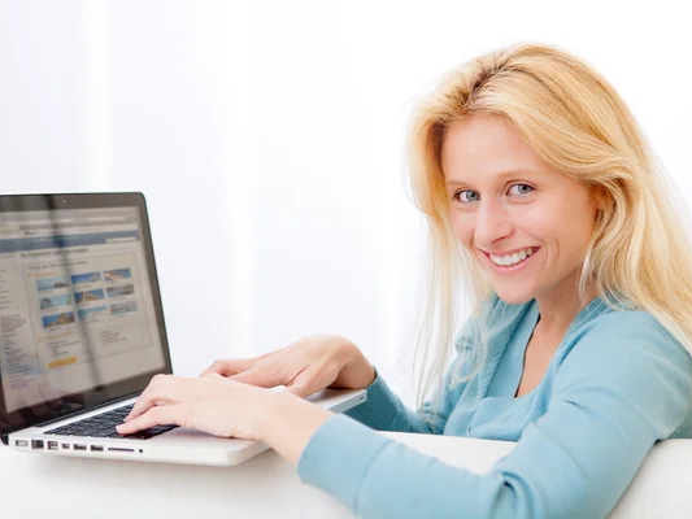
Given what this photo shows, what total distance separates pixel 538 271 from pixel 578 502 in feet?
1.43

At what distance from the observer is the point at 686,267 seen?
1.19 m

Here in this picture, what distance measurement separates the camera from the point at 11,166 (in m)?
3.54

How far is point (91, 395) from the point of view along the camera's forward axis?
1.28m

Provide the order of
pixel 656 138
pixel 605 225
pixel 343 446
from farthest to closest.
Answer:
pixel 656 138 → pixel 605 225 → pixel 343 446

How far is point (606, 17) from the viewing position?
3269 mm

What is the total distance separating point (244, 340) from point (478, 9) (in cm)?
154

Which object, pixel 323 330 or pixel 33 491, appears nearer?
pixel 33 491

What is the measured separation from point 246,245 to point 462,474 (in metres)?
2.83

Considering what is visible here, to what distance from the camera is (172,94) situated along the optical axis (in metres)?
3.63

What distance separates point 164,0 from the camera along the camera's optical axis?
3.59m

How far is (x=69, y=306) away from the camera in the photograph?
1.27 meters

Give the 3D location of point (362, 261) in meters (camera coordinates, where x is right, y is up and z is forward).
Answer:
(0.06, -0.01, 3.50)

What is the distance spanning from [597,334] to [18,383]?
2.26ft

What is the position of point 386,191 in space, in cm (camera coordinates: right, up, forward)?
(15, 26, 349)

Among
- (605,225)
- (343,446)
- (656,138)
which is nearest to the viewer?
(343,446)

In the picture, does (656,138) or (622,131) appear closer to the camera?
(622,131)

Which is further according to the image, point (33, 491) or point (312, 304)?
point (312, 304)

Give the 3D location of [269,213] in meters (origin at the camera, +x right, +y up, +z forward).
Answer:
(-0.30, 0.18, 3.58)

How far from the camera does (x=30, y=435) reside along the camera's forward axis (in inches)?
40.6

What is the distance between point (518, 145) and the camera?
1160mm

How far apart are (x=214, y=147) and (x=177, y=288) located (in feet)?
1.88

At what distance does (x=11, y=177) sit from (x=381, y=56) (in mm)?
1483
